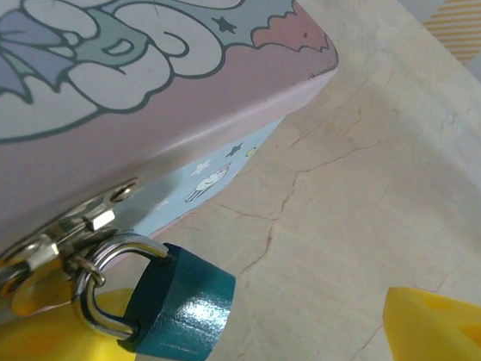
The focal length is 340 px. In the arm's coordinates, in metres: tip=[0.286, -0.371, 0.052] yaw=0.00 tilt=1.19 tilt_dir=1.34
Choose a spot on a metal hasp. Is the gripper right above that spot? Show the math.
Metal hasp: pixel (67, 229)
Spot straight below the gripper: (216, 333)
Gap right in the image: about -0.051 m
Gap up in the image: about -0.004 m
Image right, in the arm's axes = (cos(yaw), sin(yaw)) = (cos(0.00), sin(0.00)) = (1.000, 0.000)
Image up, in the arm's axes = (-sin(yaw), cos(yaw)) = (0.000, 1.000)
Move = gap right * image right + gap up * image up = -0.051 * (1.000, 0.000) + (-0.004) * (0.000, 1.000) = (-0.051, -0.004) m
Target = tip + move = (0.286, -0.371) + (-0.051, -0.004) = (0.235, -0.375) m
Length of the move = sqrt((-0.051)^2 + (-0.004)^2) = 0.051 m
Lined up (within 0.02 m)? 0.051 >= 0.02, so no
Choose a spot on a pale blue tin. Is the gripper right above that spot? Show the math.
Pale blue tin: pixel (162, 100)
Spot straight below the gripper: (216, 333)
Gap right in the image: about -0.043 m
Gap up in the image: about 0.017 m
Image right, in the arm's axes = (cos(yaw), sin(yaw)) = (cos(0.00), sin(0.00)) = (1.000, 0.000)
Image up, in the arm's axes = (-sin(yaw), cos(yaw)) = (0.000, 1.000)
Move = gap right * image right + gap up * image up = -0.043 * (1.000, 0.000) + 0.017 * (0.000, 1.000) = (-0.043, 0.017) m
Target = tip + move = (0.286, -0.371) + (-0.043, 0.017) = (0.243, -0.354) m
Length of the move = sqrt((-0.043)^2 + 0.017^2) = 0.046 m
Lined up (within 0.02 m)? 0.046 >= 0.02, so no
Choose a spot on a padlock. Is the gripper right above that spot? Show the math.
Padlock: pixel (184, 306)
Spot straight below the gripper: (216, 333)
Gap right in the image: about -0.025 m
Gap up in the image: about -0.006 m, after correcting for the viewing angle (in raw pixels, the point is above the landing spot)
Image right, in the arm's axes = (cos(yaw), sin(yaw)) = (cos(0.00), sin(0.00)) = (1.000, 0.000)
Image up, in the arm's axes = (-sin(yaw), cos(yaw)) = (0.000, 1.000)
Move = gap right * image right + gap up * image up = -0.025 * (1.000, 0.000) + (-0.006) * (0.000, 1.000) = (-0.025, -0.006) m
Target = tip + move = (0.286, -0.371) + (-0.025, -0.006) = (0.261, -0.377) m
Length of the move = sqrt((-0.025)^2 + (-0.006)^2) = 0.026 m
Lined up (within 0.02 m)? 0.026 >= 0.02, so no
